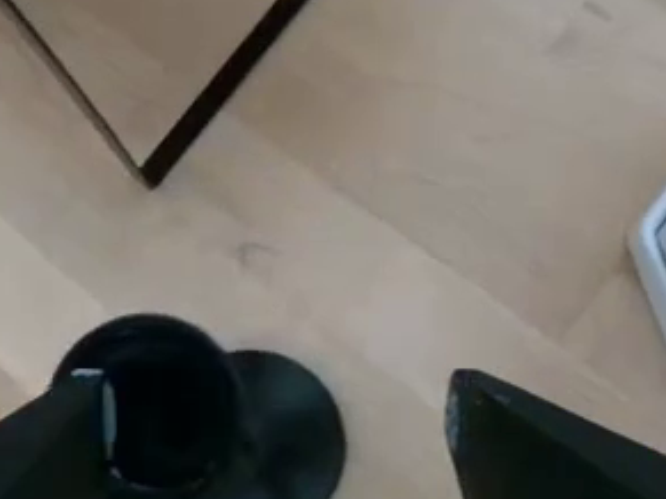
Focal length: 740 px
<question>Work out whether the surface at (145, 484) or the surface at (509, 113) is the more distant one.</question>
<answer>For the surface at (145, 484) versus the surface at (509, 113), the deeper object is the surface at (509, 113).</answer>
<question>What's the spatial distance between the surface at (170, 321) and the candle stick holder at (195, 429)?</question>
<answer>Measured point to point, the surface at (170, 321) and the candle stick holder at (195, 429) are 1.8cm apart.</answer>
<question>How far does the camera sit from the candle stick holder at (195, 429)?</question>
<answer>From the viewpoint of this photo, the candle stick holder at (195, 429) is 11.6cm away.</answer>
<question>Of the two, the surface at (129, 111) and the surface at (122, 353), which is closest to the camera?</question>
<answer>Of the surface at (129, 111) and the surface at (122, 353), the lower depth value goes to the surface at (122, 353).</answer>
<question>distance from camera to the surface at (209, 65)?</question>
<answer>The surface at (209, 65) has a depth from the camera of 31.6cm.</answer>
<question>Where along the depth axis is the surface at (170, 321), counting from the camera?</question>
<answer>Along the camera's viewing axis, the surface at (170, 321) is 11.5cm out.</answer>
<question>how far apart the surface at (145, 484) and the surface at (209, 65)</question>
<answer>The actual distance between the surface at (145, 484) and the surface at (209, 65) is close to 23.7cm.</answer>
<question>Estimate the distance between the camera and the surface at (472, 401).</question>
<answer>In camera coordinates, the surface at (472, 401) has a depth of 10.0cm.</answer>
